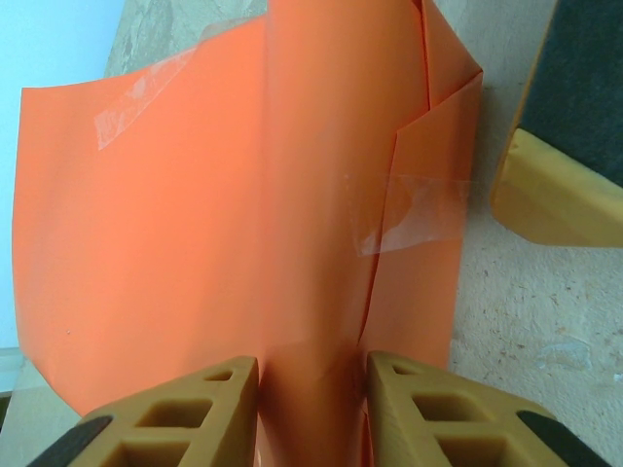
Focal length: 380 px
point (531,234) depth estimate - 10 cm
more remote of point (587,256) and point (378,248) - point (587,256)
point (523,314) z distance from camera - 12 cm
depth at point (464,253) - 13 cm
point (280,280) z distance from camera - 8 cm
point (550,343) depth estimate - 11 cm
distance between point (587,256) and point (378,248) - 7 cm
